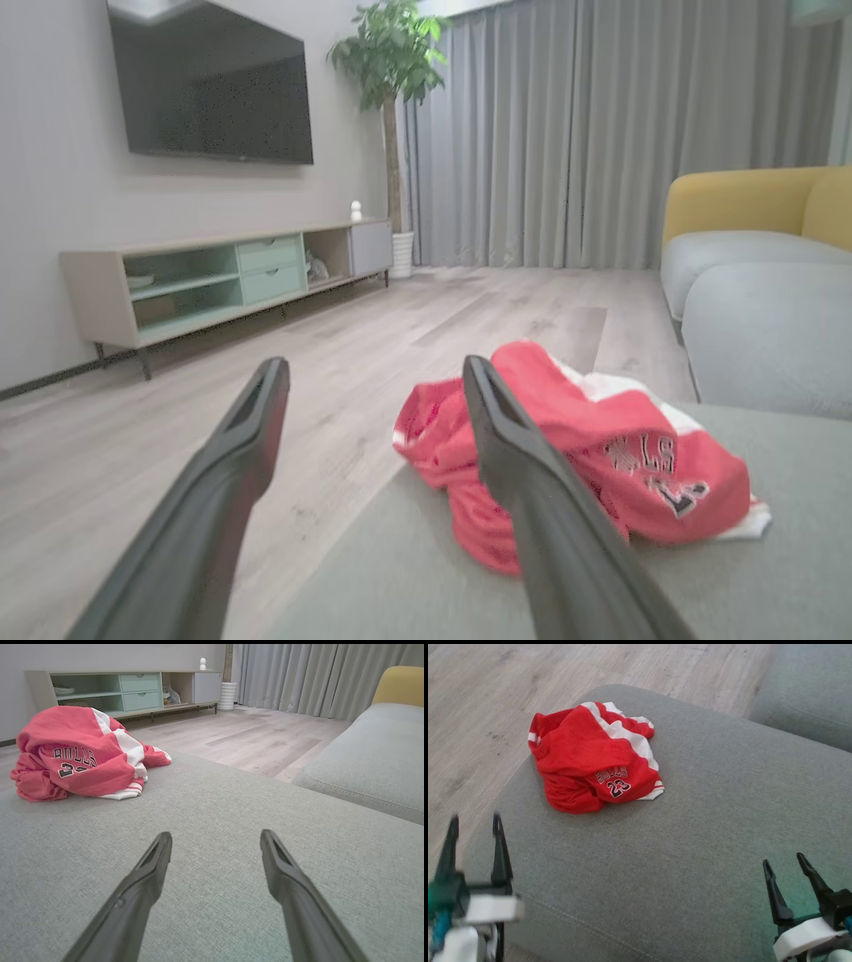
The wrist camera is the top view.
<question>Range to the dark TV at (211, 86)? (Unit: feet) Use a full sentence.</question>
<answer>Seen from the camera, the dark TV at (211, 86) lies at a depth of 6.7 ft.</answer>
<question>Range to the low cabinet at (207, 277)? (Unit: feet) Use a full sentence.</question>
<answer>Seen from the camera, the low cabinet at (207, 277) lies at a depth of 6.2 ft.</answer>
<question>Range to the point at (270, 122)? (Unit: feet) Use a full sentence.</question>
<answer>Seen from the camera, the point at (270, 122) lies at a depth of 7.9 ft.</answer>
